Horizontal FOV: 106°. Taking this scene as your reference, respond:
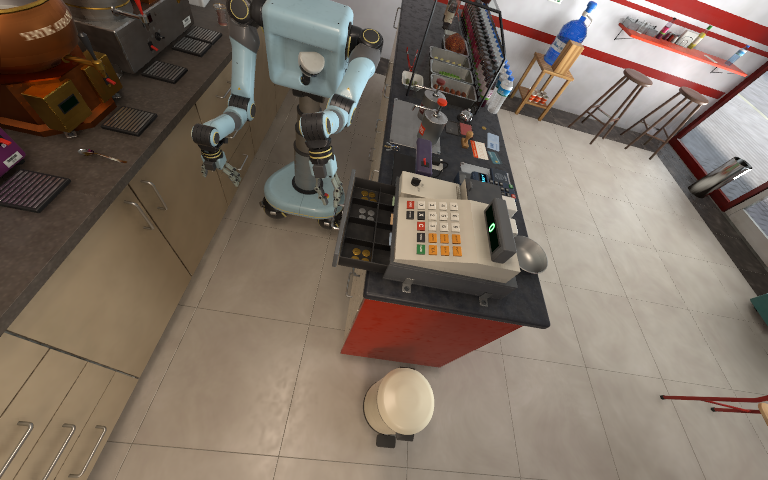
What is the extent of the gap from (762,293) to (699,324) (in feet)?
3.759

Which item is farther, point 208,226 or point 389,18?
point 389,18

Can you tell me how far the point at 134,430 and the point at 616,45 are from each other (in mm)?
5244

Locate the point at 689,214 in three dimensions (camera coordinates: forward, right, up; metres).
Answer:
(3.252, 3.426, 0.286)

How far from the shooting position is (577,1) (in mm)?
3034

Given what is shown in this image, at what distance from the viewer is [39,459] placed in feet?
2.804

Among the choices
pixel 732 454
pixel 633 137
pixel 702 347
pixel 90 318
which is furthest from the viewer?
pixel 633 137

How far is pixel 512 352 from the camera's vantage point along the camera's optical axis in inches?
72.32

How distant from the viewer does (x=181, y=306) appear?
5.066 feet

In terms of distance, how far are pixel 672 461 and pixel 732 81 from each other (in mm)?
4503

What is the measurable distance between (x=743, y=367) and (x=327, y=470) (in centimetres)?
312.2

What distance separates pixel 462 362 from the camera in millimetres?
1727

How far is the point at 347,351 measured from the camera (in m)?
1.546

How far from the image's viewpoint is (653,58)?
133.76 inches

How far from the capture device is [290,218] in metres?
2.007

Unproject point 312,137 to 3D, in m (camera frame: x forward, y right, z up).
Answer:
(0.762, -0.188, 0.270)

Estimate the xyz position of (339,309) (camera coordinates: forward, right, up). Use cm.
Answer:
(173.3, -26.6, -41.5)

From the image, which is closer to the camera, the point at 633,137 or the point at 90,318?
the point at 90,318

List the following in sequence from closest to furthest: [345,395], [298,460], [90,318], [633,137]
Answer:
[90,318]
[298,460]
[345,395]
[633,137]

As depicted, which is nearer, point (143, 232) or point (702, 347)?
point (143, 232)

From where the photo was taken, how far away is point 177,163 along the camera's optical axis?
4.026 ft

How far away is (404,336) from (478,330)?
31.5 centimetres

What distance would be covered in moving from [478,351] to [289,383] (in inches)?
43.66
